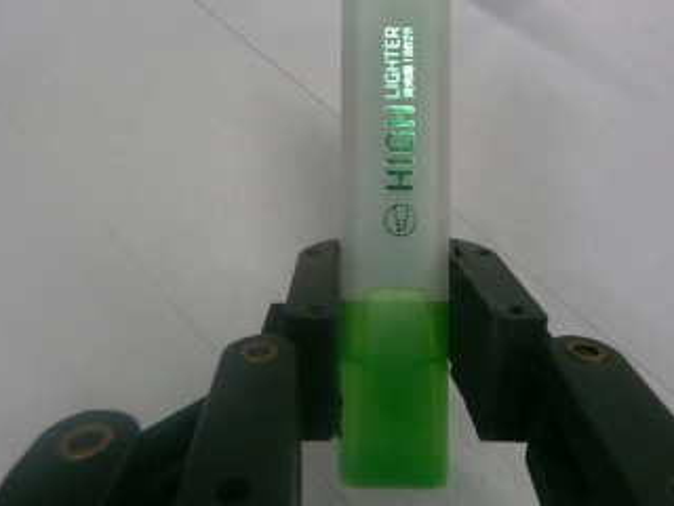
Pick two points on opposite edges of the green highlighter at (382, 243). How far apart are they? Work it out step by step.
Physical span ≈ 2.0 cm
Edges: (341, 243), (446, 243)
Apparent span = 446 - 341 = 105 px
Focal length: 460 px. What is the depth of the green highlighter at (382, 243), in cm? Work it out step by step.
Depth = focal length × physical span / apparent span = 460 × 2.0 / 105 = 8.8 cm
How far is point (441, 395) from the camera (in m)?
0.083
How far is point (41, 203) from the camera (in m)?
0.177
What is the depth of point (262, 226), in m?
0.167
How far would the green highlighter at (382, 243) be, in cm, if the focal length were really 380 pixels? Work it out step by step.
Depth = focal length × physical span / apparent span = 380 × 2.0 / 105 = 7.2 cm
